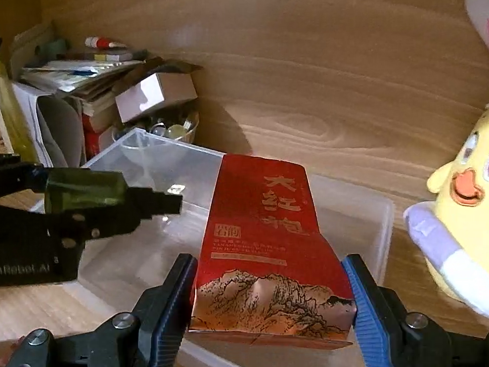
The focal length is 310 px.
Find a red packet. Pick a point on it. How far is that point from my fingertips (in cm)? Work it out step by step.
Where the fingertips would meet: pixel (269, 270), depth ≈ 12.9 cm
Red packet: pixel (271, 282), depth ≈ 9.3 cm
Ahead = object depth − fingertip depth = 9.3 − 12.9 = -3.6 cm
Right of the fingertips ≈ 0.0 cm
Down from the fingertips ≈ -0.6 cm
Total distance = √(ahead² + right² + down²) = √((-3.6)² + 0.0² + (-0.6)²) = 3.6 cm
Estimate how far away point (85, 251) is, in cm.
25.1
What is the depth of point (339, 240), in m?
0.270
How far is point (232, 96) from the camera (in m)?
0.355
